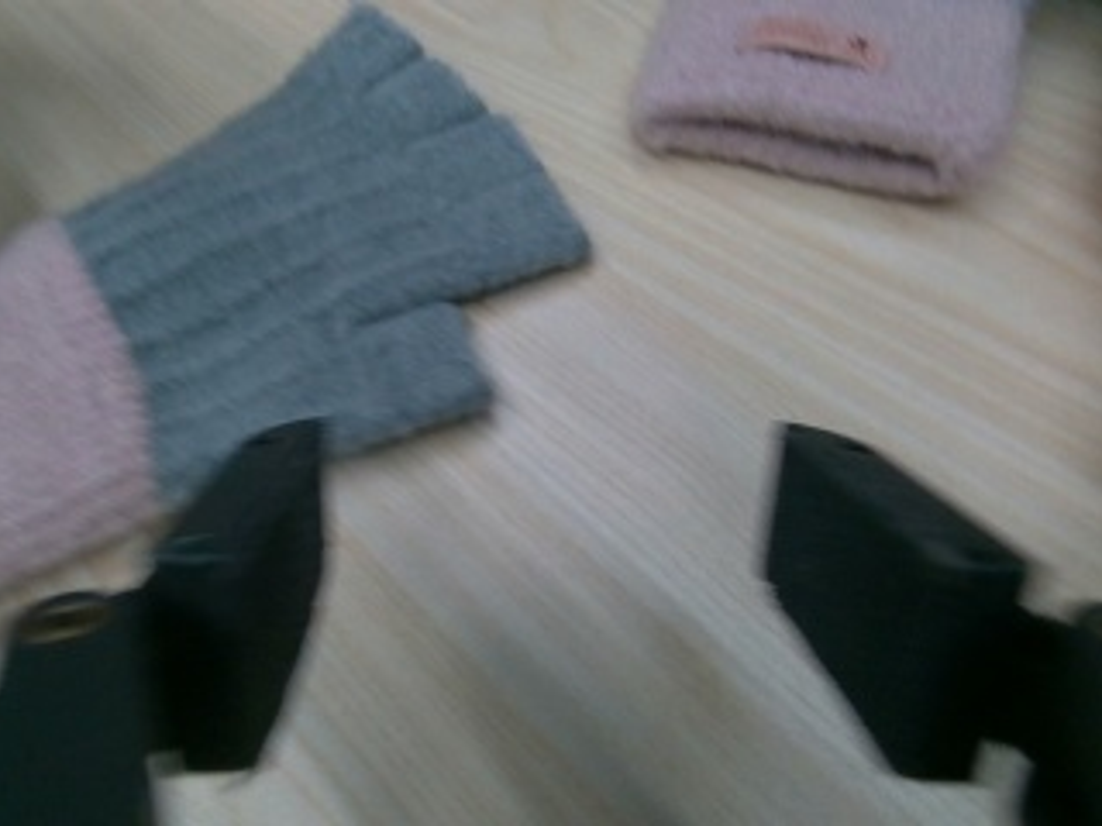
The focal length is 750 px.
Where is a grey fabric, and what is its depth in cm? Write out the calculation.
Location: (359, 208)
Edges: (148, 405), (519, 137)
Apparent size = √((519 − 148)² + (405 − 137)²) = 458 px
Physical size ≈ 10.5 cm
Depth = focal length × physical size ÷ apparent size = 750 × 10.5 ÷ 458 = 17.2 cm
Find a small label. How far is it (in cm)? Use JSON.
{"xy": [793, 36], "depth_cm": 16.7}
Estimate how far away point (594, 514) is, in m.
0.138
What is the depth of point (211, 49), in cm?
21.6
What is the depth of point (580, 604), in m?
0.130
